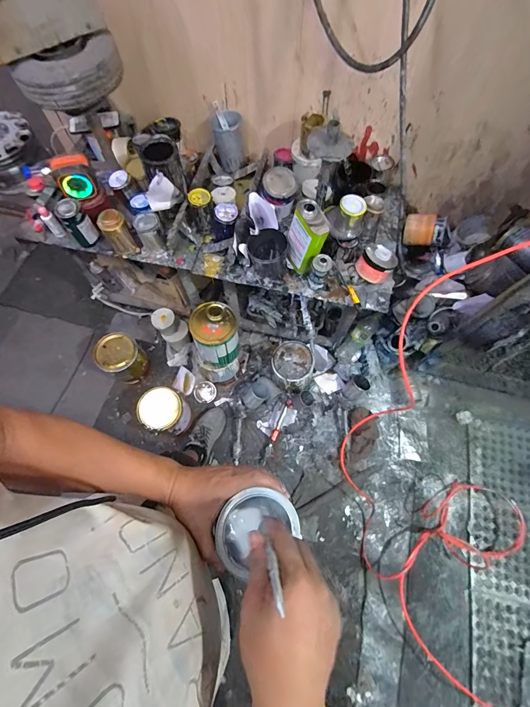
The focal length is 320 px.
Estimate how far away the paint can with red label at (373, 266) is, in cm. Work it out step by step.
Edge pixels: (386, 248), (364, 281)
Real size ≈ 11.8 cm
Size in the image = √((386 − 364)² + (281 − 248)²) = 40 px
Distance from the camera = focal length × real size ÷ size in the image = 320 × 11.8 ÷ 40 = 94.4 cm
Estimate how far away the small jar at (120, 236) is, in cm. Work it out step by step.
Edge pixels: (104, 209), (134, 255)
Real size ≈ 16.9 cm
Size in the image = √((134 − 104)² + (255 − 209)²) = 55 px
Distance from the camera = focal length × real size ÷ size in the image = 320 × 16.9 ÷ 55 = 98.3 cm
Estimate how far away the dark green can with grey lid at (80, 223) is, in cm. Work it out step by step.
Edge pixels: (59, 200), (94, 245)
Real size ≈ 17.7 cm
Size in the image = √((94 − 59)² + (245 − 200)²) = 57 px
Distance from the camera = focal length × real size ÷ size in the image = 320 × 17.7 ÷ 57 = 99.4 cm
